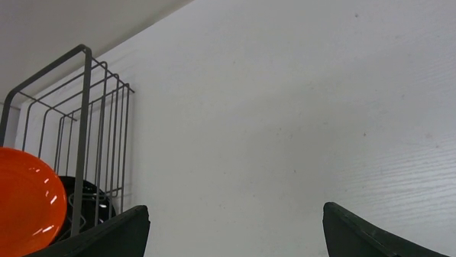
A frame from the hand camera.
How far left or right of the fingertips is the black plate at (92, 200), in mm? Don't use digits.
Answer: left: two hundred thirty-one millimetres
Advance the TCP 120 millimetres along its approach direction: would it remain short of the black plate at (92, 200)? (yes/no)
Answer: yes
